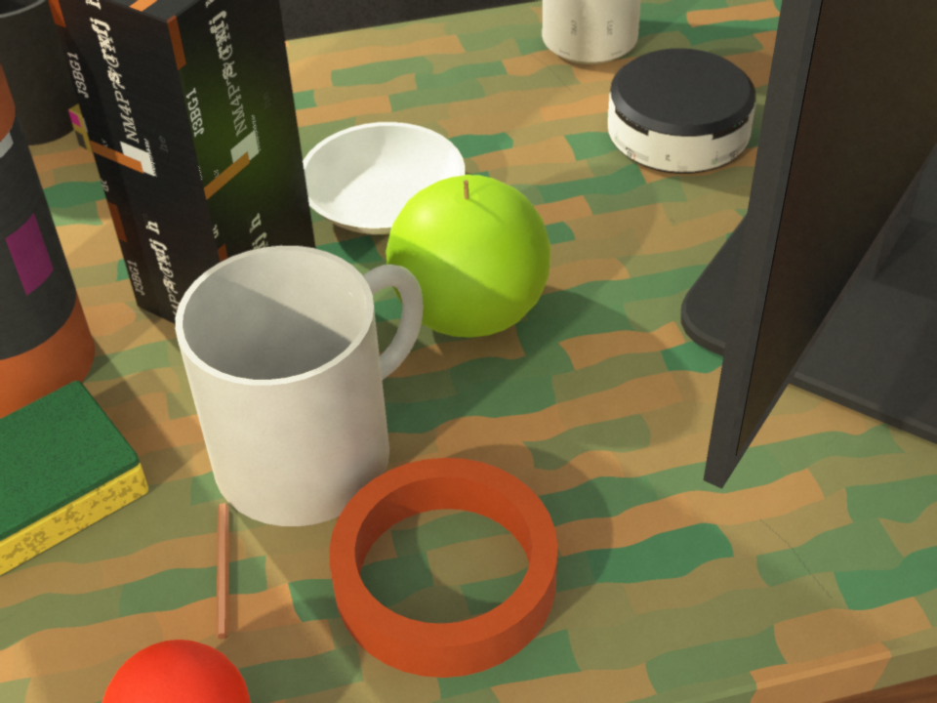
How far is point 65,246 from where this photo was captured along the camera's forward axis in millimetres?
743

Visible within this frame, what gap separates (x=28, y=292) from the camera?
613 mm

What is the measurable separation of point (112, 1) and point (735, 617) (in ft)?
1.211

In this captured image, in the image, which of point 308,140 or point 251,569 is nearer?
point 251,569

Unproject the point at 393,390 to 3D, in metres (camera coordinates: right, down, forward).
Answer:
(-0.037, 0.019, 0.662)

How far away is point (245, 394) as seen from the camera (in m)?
0.541

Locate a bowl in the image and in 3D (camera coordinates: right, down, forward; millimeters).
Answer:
(376,173), at (-54, -104, 774)

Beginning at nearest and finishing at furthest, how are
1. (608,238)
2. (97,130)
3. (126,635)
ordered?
(126,635) < (97,130) < (608,238)

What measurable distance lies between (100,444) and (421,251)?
17.5 centimetres

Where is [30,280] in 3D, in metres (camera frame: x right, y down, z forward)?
(-0.202, -0.033, 0.610)

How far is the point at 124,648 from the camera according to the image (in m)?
0.563

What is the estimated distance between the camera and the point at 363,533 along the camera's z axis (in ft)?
1.909

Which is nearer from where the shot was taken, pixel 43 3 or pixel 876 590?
pixel 876 590

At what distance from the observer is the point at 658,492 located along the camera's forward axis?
61.3cm

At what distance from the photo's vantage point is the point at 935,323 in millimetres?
669

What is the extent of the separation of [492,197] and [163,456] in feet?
0.664

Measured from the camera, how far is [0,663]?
56.0 centimetres

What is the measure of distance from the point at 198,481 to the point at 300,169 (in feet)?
0.535
